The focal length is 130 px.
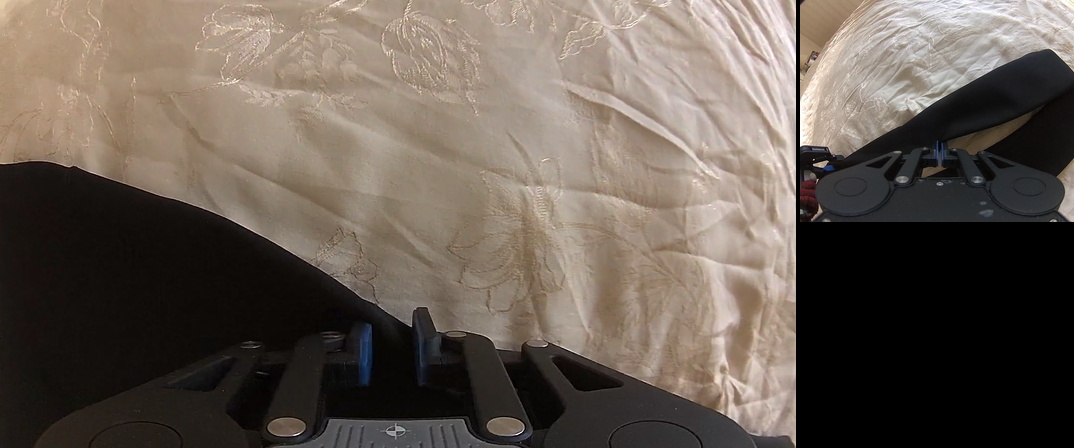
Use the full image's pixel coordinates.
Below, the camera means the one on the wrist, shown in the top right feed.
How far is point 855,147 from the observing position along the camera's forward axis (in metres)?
0.25

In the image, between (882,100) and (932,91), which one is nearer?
(932,91)

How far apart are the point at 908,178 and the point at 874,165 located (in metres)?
0.03

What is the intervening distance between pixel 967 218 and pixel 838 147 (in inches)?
15.26

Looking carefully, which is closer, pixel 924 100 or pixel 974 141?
pixel 974 141

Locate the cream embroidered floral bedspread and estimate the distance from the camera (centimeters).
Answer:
[902,59], 26.0 centimeters

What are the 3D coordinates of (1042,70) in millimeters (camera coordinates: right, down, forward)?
(134, -56, 124)

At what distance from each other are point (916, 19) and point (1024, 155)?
408mm

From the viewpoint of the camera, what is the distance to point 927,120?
0.512ft

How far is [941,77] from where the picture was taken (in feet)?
0.72

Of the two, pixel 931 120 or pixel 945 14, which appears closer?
pixel 931 120

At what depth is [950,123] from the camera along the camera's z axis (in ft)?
0.49

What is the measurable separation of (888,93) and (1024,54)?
269 mm

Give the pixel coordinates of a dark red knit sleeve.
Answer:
[807, 196]

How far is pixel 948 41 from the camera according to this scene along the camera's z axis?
23.1 cm

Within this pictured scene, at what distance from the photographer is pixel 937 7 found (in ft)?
0.94

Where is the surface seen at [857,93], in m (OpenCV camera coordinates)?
(-0.215, -0.049, 0.280)

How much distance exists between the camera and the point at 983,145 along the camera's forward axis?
16.6cm

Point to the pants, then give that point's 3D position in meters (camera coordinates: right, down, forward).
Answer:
(988, 105), at (0.054, -0.007, 0.140)

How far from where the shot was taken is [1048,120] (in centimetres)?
12.9
